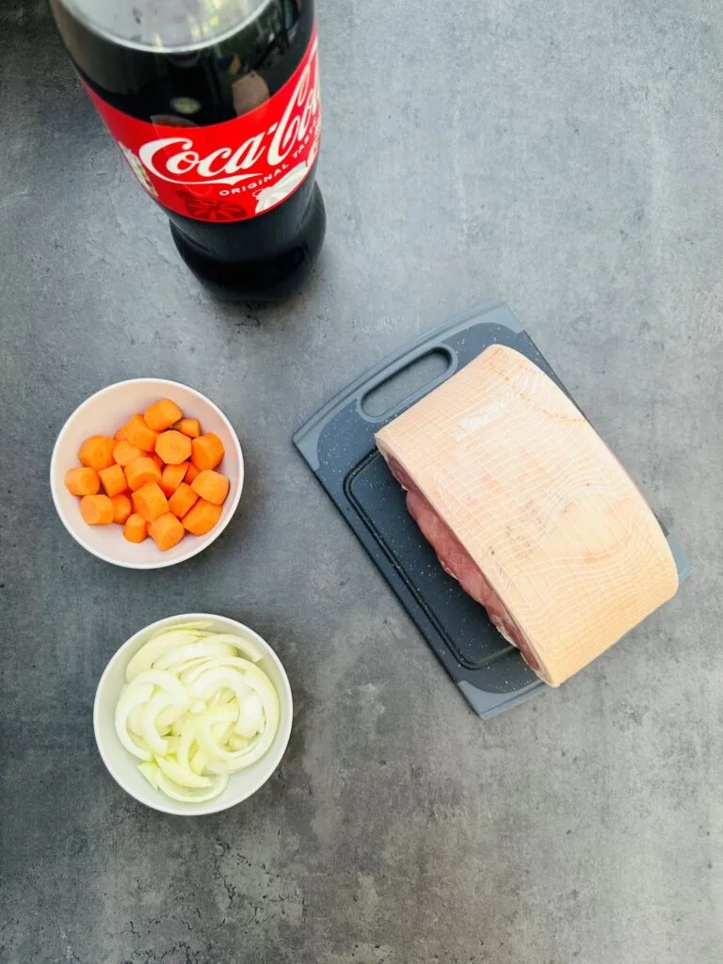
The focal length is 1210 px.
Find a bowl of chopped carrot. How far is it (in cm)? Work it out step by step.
Pixel: (147, 473)
Edge pixels: (60, 517), (232, 428)
Size in pixels = √((232 - 60)² + (517 - 428)²) = 194 px
Physical size ≈ 12.7 cm
Distance from the camera = focal length × physical size / size in pixels = 1210 × 12.7 / 194 = 79.2 cm
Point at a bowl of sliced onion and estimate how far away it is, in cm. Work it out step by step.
Pixel: (192, 714)
Edge pixels: (136, 798), (249, 631)
Size in pixels = √((249 - 136)² + (798 - 631)²) = 202 px
Physical size ≈ 12.9 cm
Distance from the camera = focal length × physical size / size in pixels = 1210 × 12.9 / 202 = 77.3 cm
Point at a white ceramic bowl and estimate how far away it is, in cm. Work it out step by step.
Pixel: (129, 763)
Edge pixels: (96, 731), (291, 714)
Size in pixels = √((291 - 96)² + (731 - 714)²) = 196 px
Physical size ≈ 12.5 cm
Distance from the camera = focal length × physical size / size in pixels = 1210 × 12.5 / 196 = 77.2 cm
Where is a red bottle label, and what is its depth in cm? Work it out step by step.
Pixel: (229, 150)
Edge pixels: (134, 172), (319, 126)
Size in pixels = √((319 - 134)² + (172 - 126)²) = 191 px
Physical size ≈ 9.7 cm
Distance from the camera = focal length × physical size / size in pixels = 1210 × 9.7 / 191 = 61.5 cm
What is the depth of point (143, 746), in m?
0.769
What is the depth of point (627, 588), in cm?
74.7
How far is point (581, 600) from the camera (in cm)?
73.7
